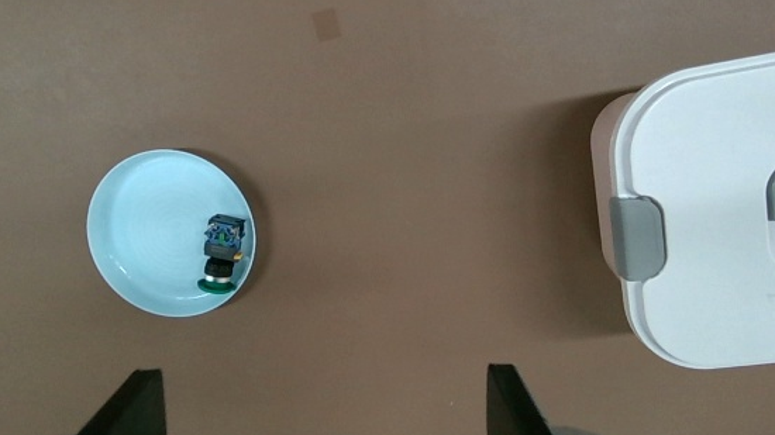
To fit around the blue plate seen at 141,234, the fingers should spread 18.6 centimetres.
